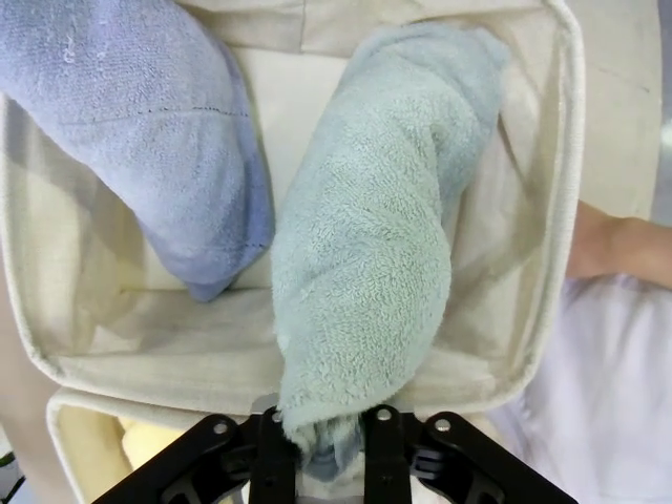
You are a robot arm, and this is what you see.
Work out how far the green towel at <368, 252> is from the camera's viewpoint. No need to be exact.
0.12m

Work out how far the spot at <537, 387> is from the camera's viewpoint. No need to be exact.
0.27m

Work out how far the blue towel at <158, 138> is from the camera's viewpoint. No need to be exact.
0.15m

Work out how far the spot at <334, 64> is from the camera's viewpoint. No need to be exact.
0.24m

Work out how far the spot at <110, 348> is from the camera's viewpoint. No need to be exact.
0.20m

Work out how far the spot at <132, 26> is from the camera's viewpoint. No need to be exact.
0.12m

